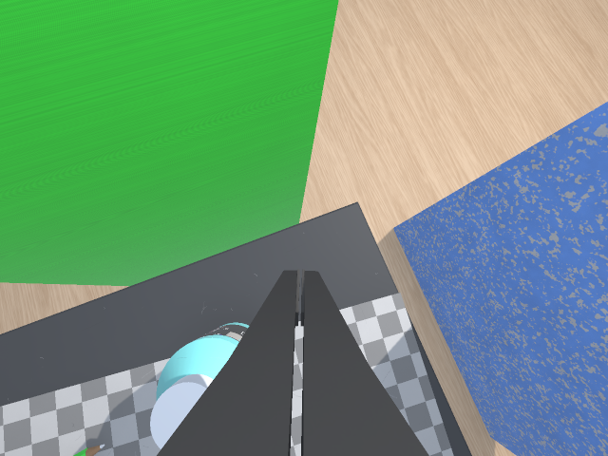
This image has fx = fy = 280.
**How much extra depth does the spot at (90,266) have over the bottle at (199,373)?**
15.2 inches

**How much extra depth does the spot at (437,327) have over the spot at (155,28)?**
30.8 inches

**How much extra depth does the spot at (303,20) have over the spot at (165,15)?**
1.5 inches

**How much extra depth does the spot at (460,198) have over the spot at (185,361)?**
19.0 inches

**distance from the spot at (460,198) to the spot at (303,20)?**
22.2 inches

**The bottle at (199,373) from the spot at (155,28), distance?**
8.0 inches

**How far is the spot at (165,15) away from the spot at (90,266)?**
20.6 inches

